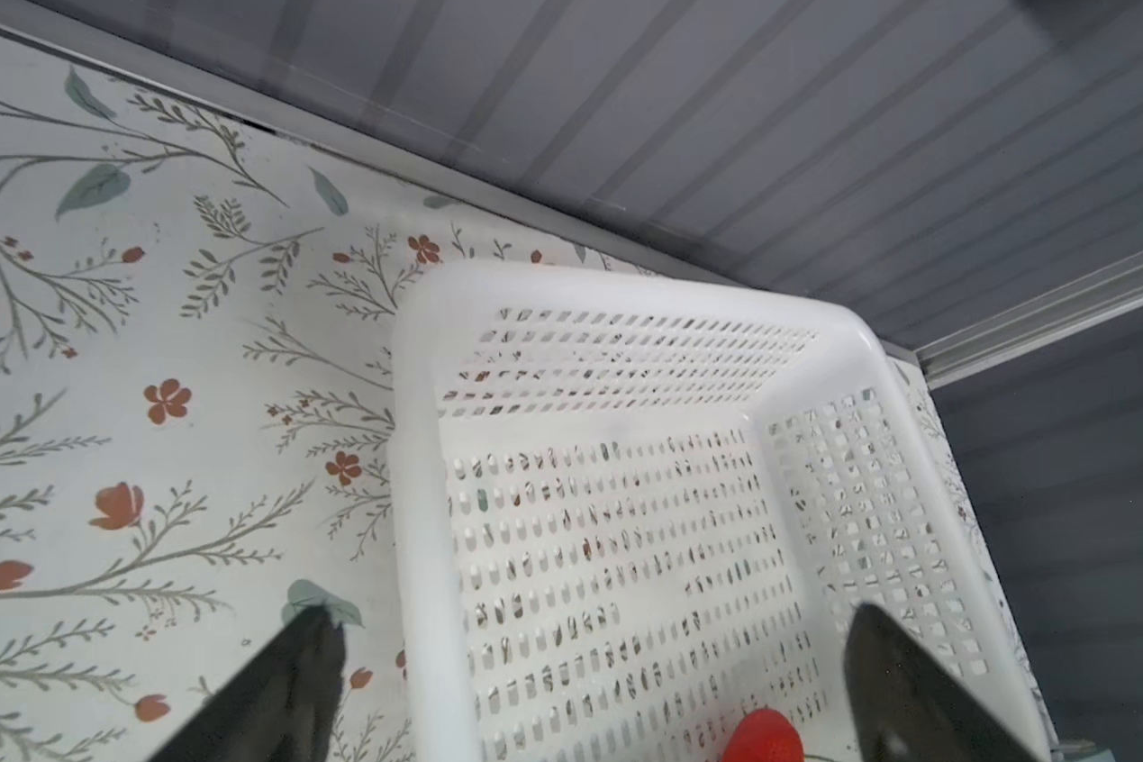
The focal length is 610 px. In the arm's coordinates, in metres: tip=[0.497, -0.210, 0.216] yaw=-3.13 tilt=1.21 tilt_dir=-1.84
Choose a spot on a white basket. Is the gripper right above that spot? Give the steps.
White basket: at (664, 443)
Going straight down, the gripper lands at: (274, 722)
Offset right in the image ~ 0.196 m
Offset up in the image ~ 0.148 m
Image right, in the arm's axes = (cos(yaw), sin(yaw)) = (cos(-3.13), sin(-3.13)) = (-1.000, -0.012)
Image up, in the arm's axes = (-sin(yaw), cos(yaw)) = (0.012, -1.000)
Move = offset right * image right + offset up * image up = 0.196 * (-1.000, -0.012) + 0.148 * (0.012, -1.000) = (-0.194, -0.150) m
Goal = tip + move = (0.497, -0.210) + (-0.194, -0.150) = (0.303, -0.360) m
Distance to move = sqrt((-0.194)**2 + (-0.150)**2) = 0.245 m
Lined up (within 0.02 m)? 0.245 >= 0.02, so no
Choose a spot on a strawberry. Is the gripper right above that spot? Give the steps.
Strawberry: at (766, 751)
Going straight down, the gripper lands at: (274, 722)
Offset right in the image ~ 0.234 m
Offset up in the image ~ -0.005 m
Image right, in the arm's axes = (cos(yaw), sin(yaw)) = (cos(-3.13), sin(-3.13)) = (-1.000, -0.012)
Image up, in the arm's axes = (-sin(yaw), cos(yaw)) = (0.012, -1.000)
Move = offset right * image right + offset up * image up = 0.234 * (-1.000, -0.012) + (-0.005) * (0.012, -1.000) = (-0.234, 0.002) m
Goal = tip + move = (0.497, -0.210) + (-0.234, 0.002) = (0.263, -0.208) m
Distance to move = sqrt((-0.234)**2 + 0.002**2) = 0.234 m
Lined up (within 0.02 m)? 0.234 >= 0.02, so no
